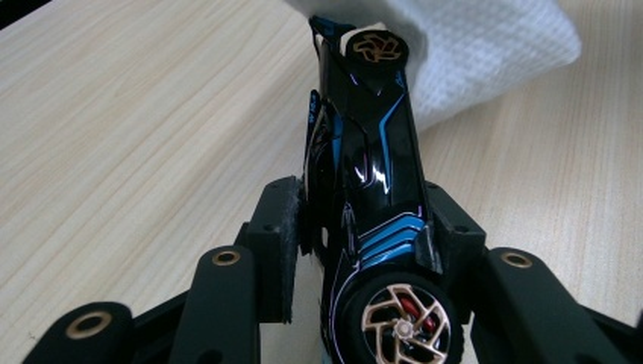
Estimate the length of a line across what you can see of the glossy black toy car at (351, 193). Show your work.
Real span ≈ 3.3 cm
Edges: (306, 200), (423, 184)
Span in pixels = √((423 - 306)² + (200 - 184)²) = 118 px
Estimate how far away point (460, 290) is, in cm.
7.4
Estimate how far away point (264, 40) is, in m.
0.24
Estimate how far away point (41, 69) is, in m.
0.25
